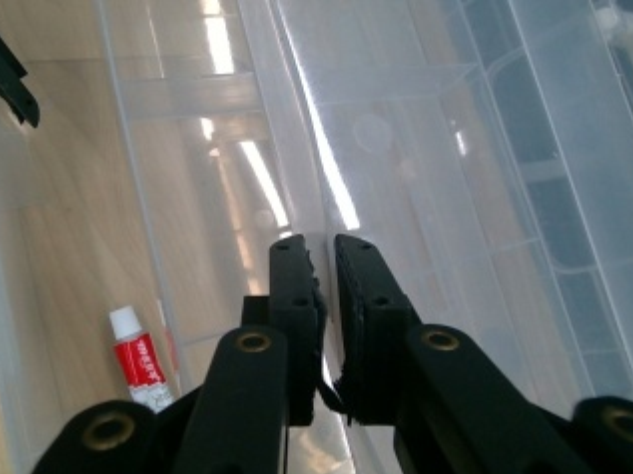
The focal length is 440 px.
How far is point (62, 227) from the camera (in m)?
0.258
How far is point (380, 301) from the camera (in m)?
0.081
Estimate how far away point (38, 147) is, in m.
0.263
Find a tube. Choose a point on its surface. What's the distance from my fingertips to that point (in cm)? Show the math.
Where the fingertips would meet: pixel (317, 265), depth ~ 11.2 cm
Tube: pixel (140, 361), depth ~ 23.7 cm
Ahead = object depth - fingertip depth = 23.7 - 11.2 = 12.5 cm
Right of the fingertips ~ -8.7 cm
Down from the fingertips ~ 6.0 cm
Distance = sqrt(ahead**2 + right**2 + down**2) = sqrt(12.5**2 + (-8.7)**2 + 6.0**2) = 16.4 cm
